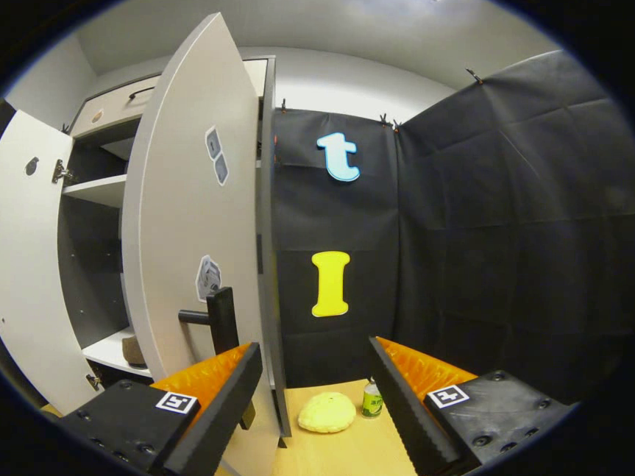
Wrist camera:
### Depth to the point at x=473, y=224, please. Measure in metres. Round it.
0.69 m or so.

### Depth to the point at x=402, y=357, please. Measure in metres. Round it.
0.11 m or so.

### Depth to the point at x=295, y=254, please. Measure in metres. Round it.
0.96 m or so.

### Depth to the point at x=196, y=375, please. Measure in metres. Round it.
0.09 m or so.

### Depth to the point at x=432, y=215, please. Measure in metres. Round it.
0.90 m or so.

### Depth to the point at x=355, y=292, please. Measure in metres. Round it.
1.01 m or so.

